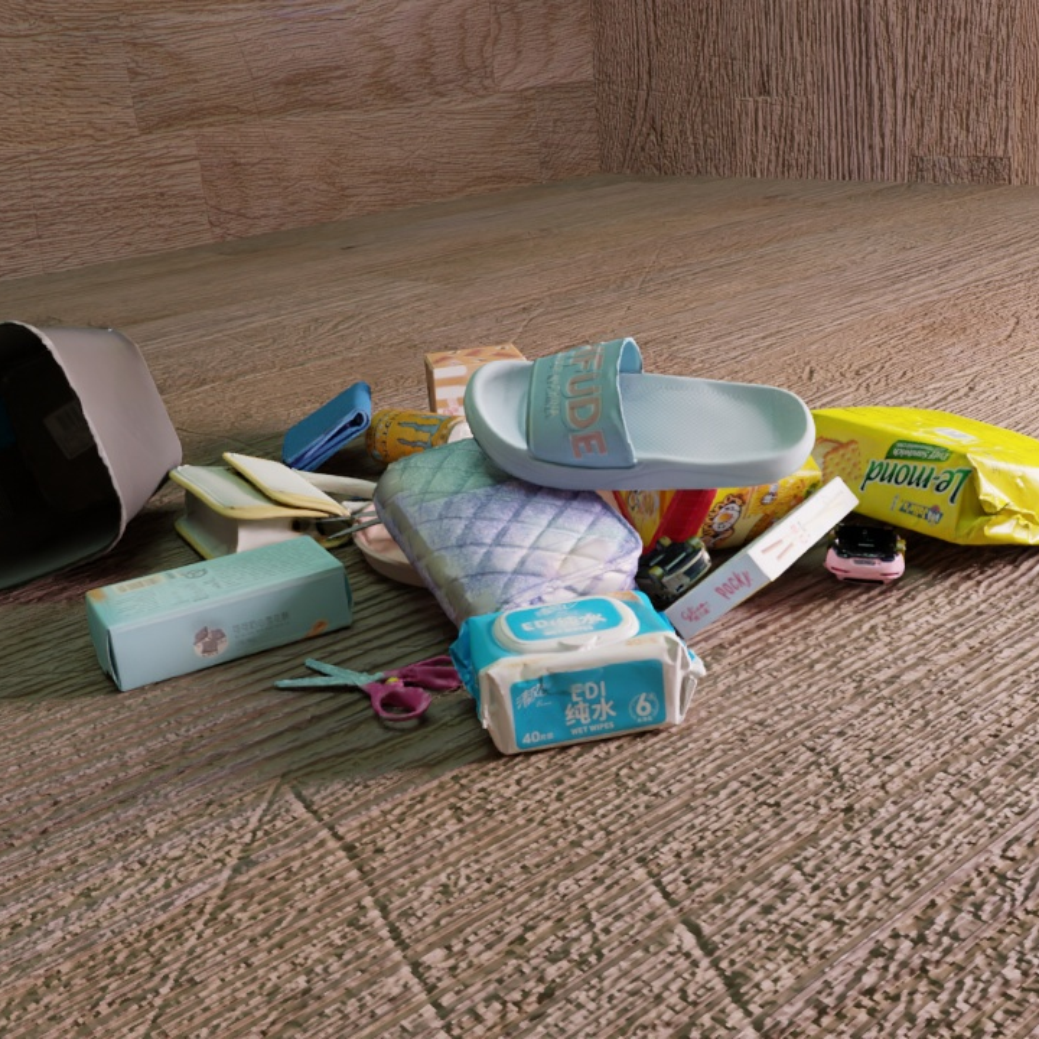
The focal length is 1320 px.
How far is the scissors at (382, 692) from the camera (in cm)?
86.2
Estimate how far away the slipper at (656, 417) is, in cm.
91.2
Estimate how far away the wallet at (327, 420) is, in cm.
130.2
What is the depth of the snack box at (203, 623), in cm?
93.8
